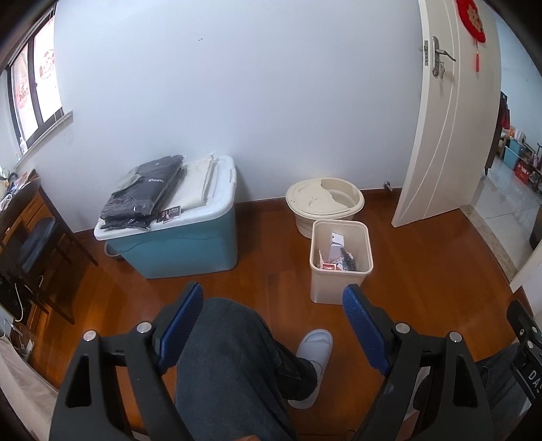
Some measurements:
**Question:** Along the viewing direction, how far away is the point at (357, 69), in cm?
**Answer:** approximately 67 centimeters

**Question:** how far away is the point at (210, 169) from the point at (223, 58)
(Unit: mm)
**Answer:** approximately 488 millimeters

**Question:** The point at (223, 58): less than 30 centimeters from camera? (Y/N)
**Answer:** N

